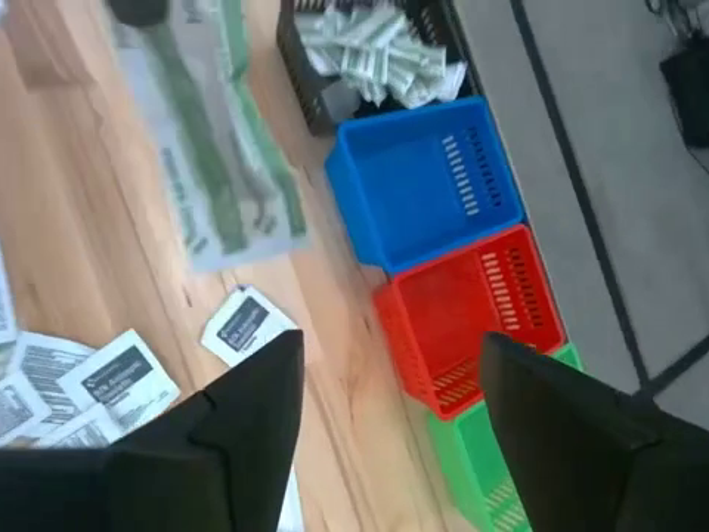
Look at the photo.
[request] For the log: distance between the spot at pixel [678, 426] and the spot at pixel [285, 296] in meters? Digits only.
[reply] 0.313
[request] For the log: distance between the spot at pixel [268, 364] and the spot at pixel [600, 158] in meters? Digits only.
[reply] 2.290
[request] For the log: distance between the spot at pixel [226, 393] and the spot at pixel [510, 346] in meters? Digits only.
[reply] 0.055
